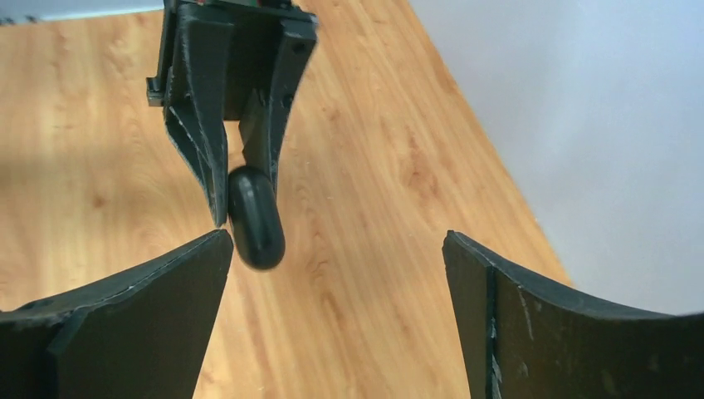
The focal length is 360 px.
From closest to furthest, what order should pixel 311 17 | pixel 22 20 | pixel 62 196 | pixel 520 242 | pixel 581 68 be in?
pixel 311 17 → pixel 581 68 → pixel 62 196 → pixel 520 242 → pixel 22 20

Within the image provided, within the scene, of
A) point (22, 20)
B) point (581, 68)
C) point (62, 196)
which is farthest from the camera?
point (22, 20)

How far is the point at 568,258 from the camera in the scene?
1.670ft

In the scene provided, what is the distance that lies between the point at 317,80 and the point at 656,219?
1.635 feet

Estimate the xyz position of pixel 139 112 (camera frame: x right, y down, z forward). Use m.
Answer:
(-0.311, -0.126, 0.525)

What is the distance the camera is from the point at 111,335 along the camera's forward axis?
7.6cm

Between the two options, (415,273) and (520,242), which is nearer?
(415,273)

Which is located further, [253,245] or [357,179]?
[357,179]

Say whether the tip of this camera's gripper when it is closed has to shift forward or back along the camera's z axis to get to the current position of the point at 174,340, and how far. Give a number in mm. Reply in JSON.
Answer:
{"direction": "back", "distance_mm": 48}

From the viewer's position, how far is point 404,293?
0.470 m

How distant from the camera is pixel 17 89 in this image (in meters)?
0.512

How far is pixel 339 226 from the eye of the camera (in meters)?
0.496

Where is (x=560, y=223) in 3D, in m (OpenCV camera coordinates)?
(0.304, 0.037, 0.507)

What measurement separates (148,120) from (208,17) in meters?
0.425

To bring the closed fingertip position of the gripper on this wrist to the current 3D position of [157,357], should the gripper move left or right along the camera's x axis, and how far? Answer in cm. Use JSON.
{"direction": "left", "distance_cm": 4.4}

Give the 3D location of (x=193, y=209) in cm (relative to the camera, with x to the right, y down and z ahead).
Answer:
(-20.8, 1.7, 47.5)

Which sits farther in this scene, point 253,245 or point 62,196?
point 62,196

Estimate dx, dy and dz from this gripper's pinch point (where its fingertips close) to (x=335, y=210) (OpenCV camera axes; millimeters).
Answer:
(-12, 1, 356)

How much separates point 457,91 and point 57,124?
63.0 cm

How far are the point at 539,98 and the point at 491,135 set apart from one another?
113 millimetres

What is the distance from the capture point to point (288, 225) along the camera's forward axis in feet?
1.592

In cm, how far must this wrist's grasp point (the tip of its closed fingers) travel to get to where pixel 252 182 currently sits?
8.6

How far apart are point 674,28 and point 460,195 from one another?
29.7 centimetres

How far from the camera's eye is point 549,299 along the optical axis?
0.240 ft

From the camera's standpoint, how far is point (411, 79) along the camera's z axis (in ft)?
2.085

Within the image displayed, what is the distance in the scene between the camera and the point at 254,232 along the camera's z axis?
0.687 ft

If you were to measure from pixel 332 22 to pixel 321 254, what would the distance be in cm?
44.9
